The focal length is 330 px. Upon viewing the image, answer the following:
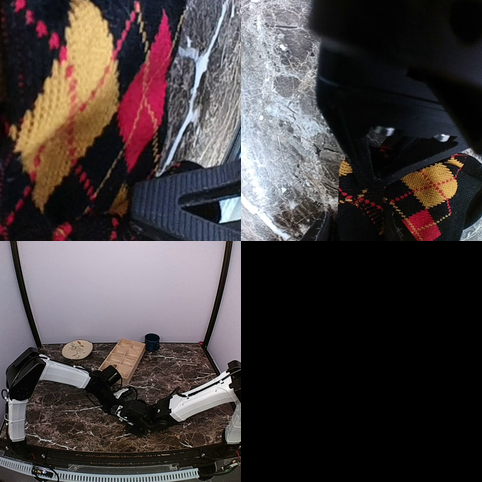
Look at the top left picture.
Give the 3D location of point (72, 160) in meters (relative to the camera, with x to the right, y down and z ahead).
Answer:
(-0.012, 0.010, 0.083)

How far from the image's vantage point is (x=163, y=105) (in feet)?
0.372

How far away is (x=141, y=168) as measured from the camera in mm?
114

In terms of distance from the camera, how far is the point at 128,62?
0.085m

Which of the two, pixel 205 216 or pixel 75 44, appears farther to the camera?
pixel 205 216

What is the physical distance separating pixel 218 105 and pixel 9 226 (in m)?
0.166

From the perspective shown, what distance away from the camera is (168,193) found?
106mm

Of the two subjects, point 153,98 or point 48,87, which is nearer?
point 48,87

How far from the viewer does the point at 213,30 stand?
6.77 inches

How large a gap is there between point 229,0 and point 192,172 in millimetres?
123

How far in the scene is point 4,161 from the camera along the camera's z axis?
65 millimetres

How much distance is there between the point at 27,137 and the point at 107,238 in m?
0.048

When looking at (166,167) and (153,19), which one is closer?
(153,19)

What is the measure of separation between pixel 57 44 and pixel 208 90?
0.136m

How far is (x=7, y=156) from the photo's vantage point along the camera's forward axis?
65mm

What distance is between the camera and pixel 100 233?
0.097 meters

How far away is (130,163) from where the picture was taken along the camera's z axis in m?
0.107

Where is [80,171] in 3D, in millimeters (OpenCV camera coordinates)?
(-11, 14, 88)

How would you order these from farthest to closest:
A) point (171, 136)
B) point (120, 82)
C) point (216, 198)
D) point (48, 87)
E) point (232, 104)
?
point (232, 104)
point (171, 136)
point (216, 198)
point (120, 82)
point (48, 87)

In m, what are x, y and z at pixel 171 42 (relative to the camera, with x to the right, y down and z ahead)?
(0.017, -0.025, 0.105)

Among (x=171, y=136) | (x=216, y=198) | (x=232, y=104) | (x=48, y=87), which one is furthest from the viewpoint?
(x=232, y=104)

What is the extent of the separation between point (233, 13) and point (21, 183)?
17.9 cm
